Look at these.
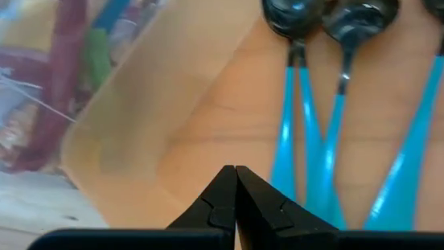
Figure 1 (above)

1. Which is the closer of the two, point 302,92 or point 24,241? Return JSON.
{"result": "point 302,92"}
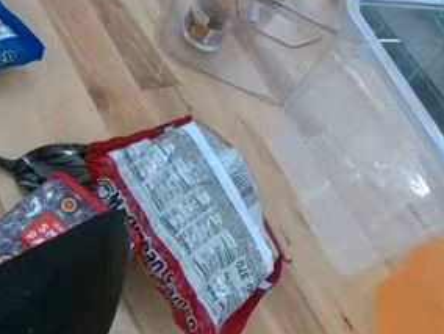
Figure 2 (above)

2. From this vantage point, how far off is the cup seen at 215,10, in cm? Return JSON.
{"result_cm": 43.3}
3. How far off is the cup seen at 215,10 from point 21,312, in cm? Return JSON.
{"result_cm": 39.6}
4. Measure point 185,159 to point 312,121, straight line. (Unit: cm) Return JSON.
{"result_cm": 14.0}
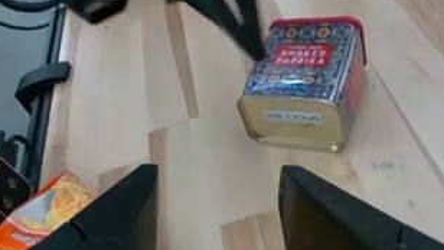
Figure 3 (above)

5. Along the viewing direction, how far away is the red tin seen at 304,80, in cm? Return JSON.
{"result_cm": 30.3}
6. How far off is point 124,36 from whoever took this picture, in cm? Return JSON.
{"result_cm": 48.5}
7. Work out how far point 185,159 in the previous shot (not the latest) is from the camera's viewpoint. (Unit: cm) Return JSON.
{"result_cm": 31.2}
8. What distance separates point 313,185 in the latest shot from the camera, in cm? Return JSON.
{"result_cm": 9.6}
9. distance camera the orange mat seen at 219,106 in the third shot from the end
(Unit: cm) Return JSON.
{"result_cm": 19.1}
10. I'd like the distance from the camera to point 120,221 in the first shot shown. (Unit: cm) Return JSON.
{"result_cm": 17.6}
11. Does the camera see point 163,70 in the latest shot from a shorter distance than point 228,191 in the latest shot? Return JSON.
{"result": false}
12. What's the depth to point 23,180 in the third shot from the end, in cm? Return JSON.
{"result_cm": 24.6}
